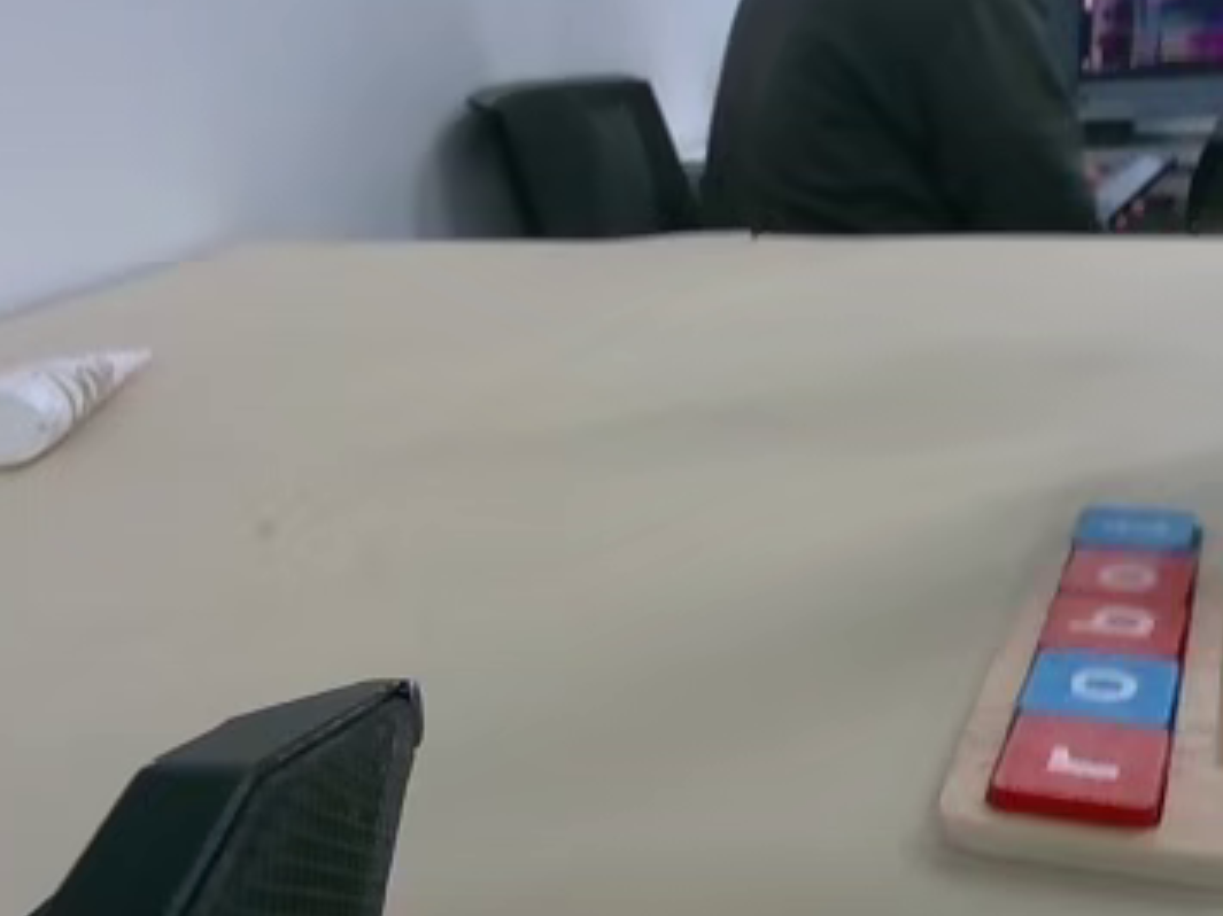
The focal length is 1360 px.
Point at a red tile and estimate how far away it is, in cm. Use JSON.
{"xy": [1066, 769], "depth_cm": 25.0}
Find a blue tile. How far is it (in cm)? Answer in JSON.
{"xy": [1073, 683], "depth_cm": 28.2}
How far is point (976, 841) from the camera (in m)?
0.245
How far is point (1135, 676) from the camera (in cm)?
28.1
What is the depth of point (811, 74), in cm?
102.8
